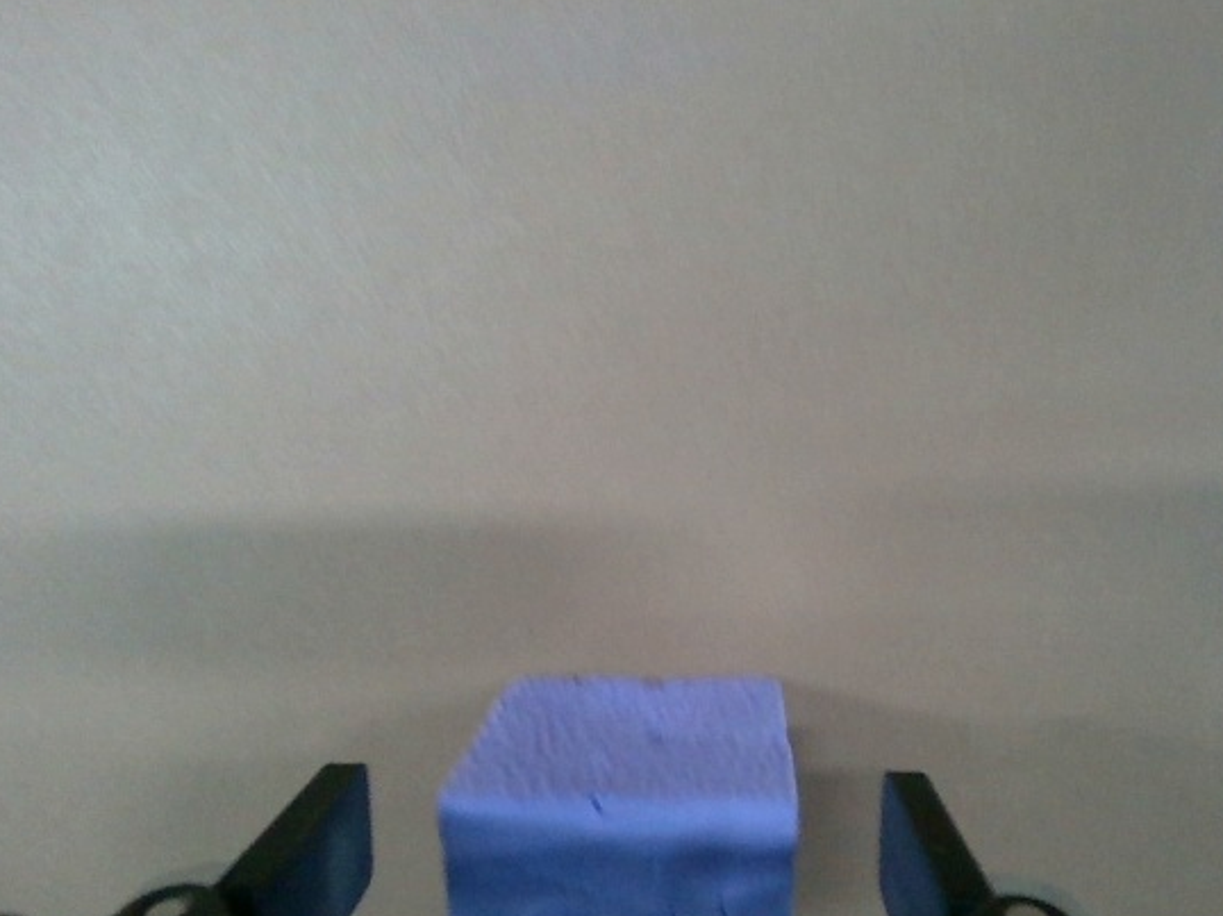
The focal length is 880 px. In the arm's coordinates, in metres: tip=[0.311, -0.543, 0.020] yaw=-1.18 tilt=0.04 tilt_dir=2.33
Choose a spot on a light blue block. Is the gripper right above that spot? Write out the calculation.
Light blue block: at (617, 812)
Where the gripper would land: (626, 815)
Offset right in the picture ≈ 0.003 m
Offset up in the picture ≈ 0.019 m
Picture right, in the arm's axes = (cos(yaw), sin(yaw)) = (cos(-1.18), sin(-1.18)) = (0.381, -0.925)
Picture up, in the arm's axes = (-sin(yaw), cos(yaw)) = (0.925, 0.381)
Move = offset right × picture right + offset up × picture up = 0.003 × (0.381, -0.925) + 0.019 × (0.925, 0.381) = (0.019, 0.004) m
New position = tip + move = (0.311, -0.543) + (0.019, 0.004) = (0.330, -0.539) m
Distance to move = √(0.019² + 0.004²) = 0.019 m
Lined up (within 0.02 m)? 0.019 < 0.02, so yes
